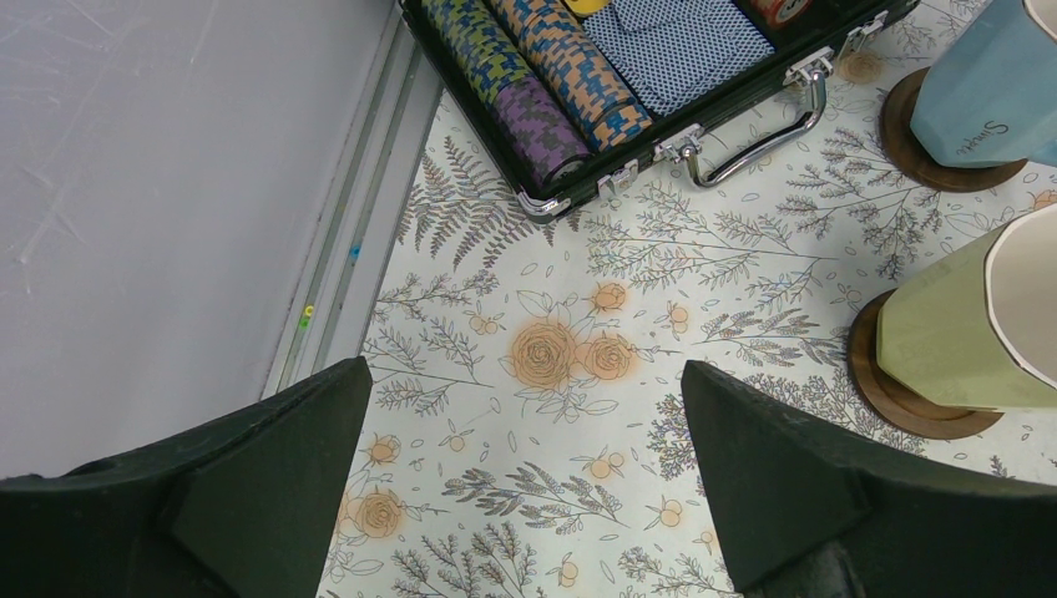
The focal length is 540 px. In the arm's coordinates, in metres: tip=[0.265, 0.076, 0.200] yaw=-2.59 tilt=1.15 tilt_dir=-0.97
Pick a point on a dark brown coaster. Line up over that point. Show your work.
Dark brown coaster: pixel (949, 180)
Where the gripper would land: (563, 419)
Gap right in the image ≈ 0.244 m
Gap up in the image ≈ 0.142 m
Image right, in the arm's axes = (cos(yaw), sin(yaw)) = (cos(-2.59), sin(-2.59)) = (-0.852, -0.524)
Image up, in the arm's axes = (-sin(yaw), cos(yaw)) = (0.524, -0.852)
Move = gap right × image right + gap up × image up = 0.244 × (-0.852, -0.524) + 0.142 × (0.524, -0.852) = (-0.133, -0.249) m
New position = tip + move = (0.265, 0.076) + (-0.133, -0.249) = (0.132, -0.173) m
Length of the move = √((-0.133)² + (-0.249)²) = 0.282 m
Lined up to begin with (within 0.02 m)? 0.282 ≥ 0.02, so no
